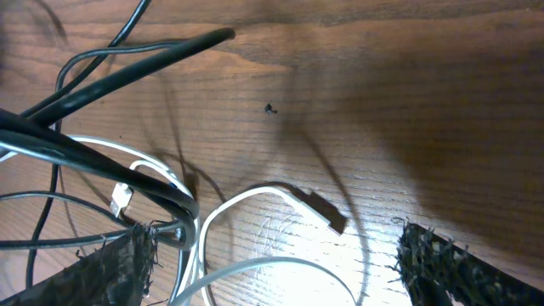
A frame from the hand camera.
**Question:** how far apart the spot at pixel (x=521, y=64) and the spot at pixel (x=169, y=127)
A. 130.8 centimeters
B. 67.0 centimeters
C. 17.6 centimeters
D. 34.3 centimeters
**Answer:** C

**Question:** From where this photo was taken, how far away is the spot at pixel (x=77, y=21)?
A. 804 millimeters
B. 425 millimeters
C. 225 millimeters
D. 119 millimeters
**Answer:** C

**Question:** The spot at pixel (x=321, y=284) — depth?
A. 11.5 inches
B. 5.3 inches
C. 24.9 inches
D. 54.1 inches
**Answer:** B

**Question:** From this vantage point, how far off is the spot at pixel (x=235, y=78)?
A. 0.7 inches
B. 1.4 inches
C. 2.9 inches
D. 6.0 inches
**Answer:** D

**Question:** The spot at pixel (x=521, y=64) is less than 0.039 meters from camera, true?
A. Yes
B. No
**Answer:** B

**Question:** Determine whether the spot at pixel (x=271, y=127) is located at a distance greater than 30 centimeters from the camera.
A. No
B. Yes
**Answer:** A

